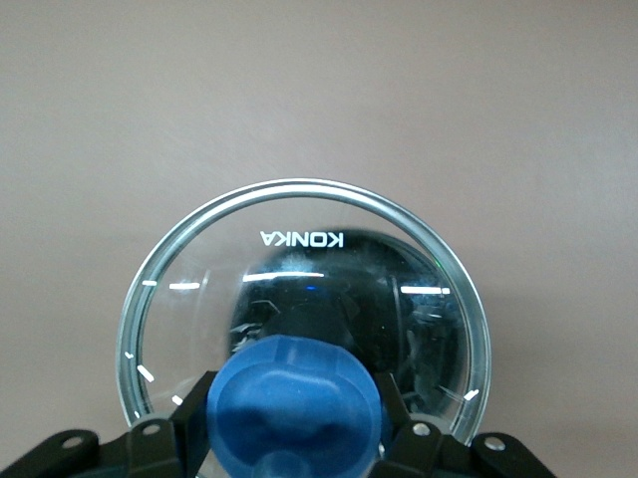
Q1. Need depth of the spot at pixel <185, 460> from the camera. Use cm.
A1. 12 cm

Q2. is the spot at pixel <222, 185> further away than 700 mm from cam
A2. no

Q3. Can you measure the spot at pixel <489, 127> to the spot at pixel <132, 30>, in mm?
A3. 325 mm

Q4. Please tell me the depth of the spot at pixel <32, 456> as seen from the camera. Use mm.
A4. 98 mm

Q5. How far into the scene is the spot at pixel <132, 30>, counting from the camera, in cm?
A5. 33 cm

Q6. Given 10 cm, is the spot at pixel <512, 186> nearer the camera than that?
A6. no

